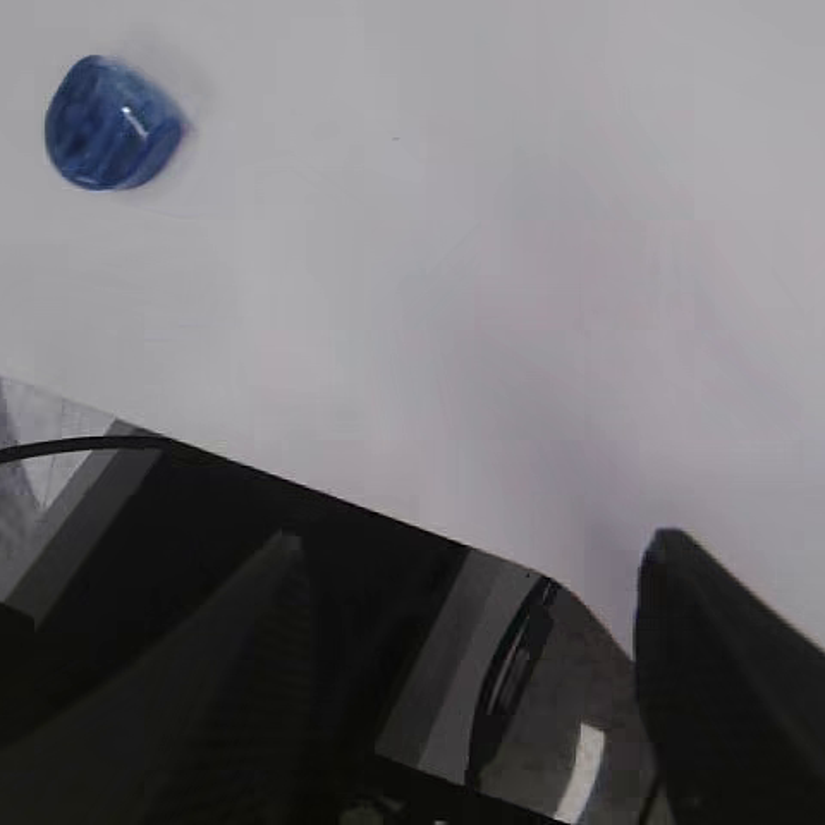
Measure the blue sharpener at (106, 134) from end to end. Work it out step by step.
Actual size ≈ 4.3 cm
Edge pixels: (73, 185), (144, 78)
Size in the image = √((144 - 73)² + (185 - 78)²) = 128 px
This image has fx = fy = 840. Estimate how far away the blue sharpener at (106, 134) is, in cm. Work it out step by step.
Distance from the camera = focal length · actual size / size in the image = 840 · 4.3 / 128 = 28.2 cm
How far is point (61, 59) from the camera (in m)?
0.295
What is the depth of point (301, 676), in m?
0.111
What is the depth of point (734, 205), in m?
0.279
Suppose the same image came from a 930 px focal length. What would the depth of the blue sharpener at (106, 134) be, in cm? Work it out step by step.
Distance from the camera = focal length · actual size / size in the image = 930 · 4.3 / 128 = 31.2 cm
